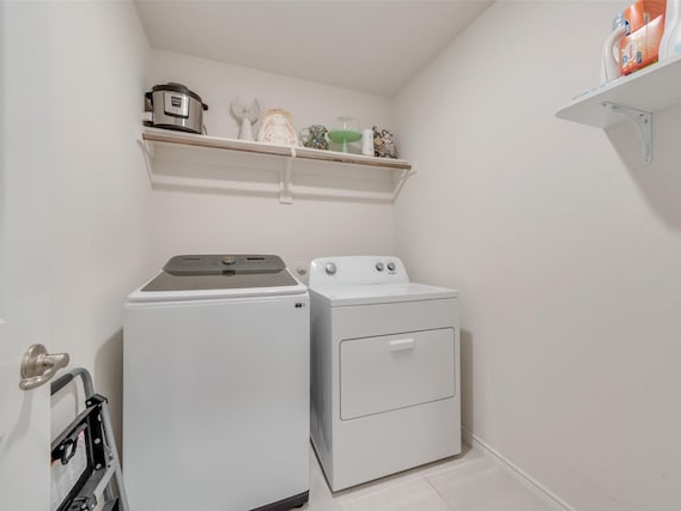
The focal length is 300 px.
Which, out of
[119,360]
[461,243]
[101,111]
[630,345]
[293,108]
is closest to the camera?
[630,345]

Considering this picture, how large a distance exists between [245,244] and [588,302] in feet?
6.46

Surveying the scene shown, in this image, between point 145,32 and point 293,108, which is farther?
point 293,108

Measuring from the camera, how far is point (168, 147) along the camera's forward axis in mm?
2043

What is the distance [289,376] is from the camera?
1336 mm

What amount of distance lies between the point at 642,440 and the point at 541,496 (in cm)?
56

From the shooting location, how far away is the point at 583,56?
3.84 feet

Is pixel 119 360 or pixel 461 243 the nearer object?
pixel 119 360

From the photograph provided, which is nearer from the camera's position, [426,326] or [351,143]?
[426,326]

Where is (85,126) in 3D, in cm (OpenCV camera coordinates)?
(-90, -46, 112)

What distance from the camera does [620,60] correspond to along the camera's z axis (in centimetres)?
93

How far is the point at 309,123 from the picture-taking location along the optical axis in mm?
2367

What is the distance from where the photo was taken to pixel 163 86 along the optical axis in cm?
178

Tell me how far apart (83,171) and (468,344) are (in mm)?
1974

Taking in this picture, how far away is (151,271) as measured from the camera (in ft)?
6.59

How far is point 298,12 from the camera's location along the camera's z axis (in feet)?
5.53

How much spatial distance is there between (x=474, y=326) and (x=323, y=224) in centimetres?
131

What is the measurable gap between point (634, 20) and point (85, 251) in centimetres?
196

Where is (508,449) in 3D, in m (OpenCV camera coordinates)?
(0.86, 0.99, 1.53)

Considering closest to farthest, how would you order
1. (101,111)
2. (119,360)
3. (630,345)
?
(630,345)
(101,111)
(119,360)

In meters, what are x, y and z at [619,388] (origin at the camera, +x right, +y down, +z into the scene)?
(1.03, 0.49, 1.08)

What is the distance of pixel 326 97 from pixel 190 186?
124cm

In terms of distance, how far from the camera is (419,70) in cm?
221
